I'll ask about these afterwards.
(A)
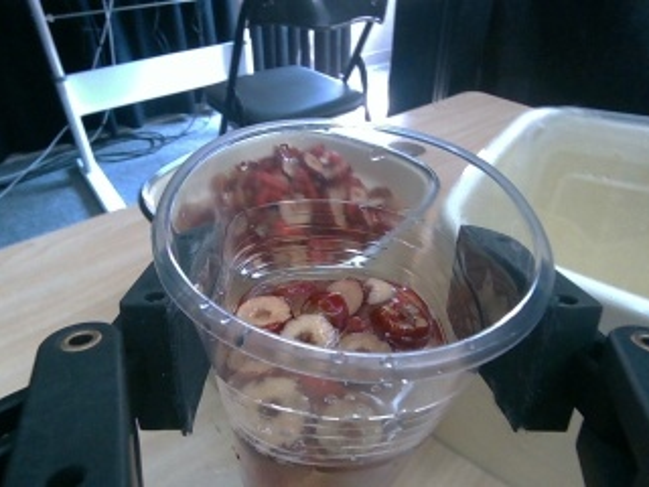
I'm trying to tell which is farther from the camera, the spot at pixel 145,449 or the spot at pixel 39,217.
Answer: spot at pixel 39,217
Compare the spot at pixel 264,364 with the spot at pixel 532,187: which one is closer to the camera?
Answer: spot at pixel 264,364
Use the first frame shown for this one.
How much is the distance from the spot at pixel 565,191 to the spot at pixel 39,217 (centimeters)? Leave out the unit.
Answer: 170.0
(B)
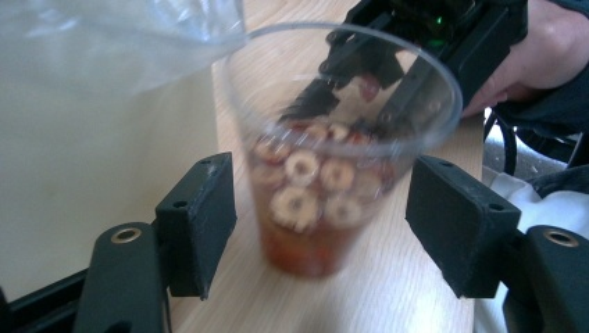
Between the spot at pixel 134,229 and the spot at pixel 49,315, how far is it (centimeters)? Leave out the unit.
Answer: 2.1
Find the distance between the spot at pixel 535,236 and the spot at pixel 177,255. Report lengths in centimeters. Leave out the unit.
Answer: 8.0
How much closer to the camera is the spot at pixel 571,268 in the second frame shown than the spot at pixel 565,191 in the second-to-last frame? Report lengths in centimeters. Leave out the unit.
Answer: 22.1
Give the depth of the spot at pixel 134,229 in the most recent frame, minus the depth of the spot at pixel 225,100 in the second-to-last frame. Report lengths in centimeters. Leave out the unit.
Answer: -102.4
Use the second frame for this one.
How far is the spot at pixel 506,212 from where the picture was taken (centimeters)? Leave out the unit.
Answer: 6.8
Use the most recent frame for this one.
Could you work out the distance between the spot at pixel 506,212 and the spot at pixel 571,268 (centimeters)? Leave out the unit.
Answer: 1.5
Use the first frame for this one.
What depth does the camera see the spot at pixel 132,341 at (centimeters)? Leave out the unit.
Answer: 7.4
